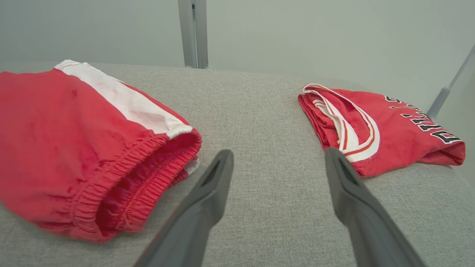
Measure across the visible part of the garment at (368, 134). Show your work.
Actual size ≈ 19.9 cm
Endpoints: (313, 126), (464, 149)
Apparent size = √((464 − 313)² + (149 − 126)²) = 153 px
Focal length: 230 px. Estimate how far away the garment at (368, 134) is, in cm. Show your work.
Depth = focal length × actual size / apparent size = 230 × 19.9 / 153 = 29.9 cm
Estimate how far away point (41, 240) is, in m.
0.163
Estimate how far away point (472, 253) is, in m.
0.203
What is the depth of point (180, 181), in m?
0.216
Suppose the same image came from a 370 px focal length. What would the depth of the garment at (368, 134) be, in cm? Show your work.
Depth = focal length × actual size / apparent size = 370 × 19.9 / 153 = 48.1 cm
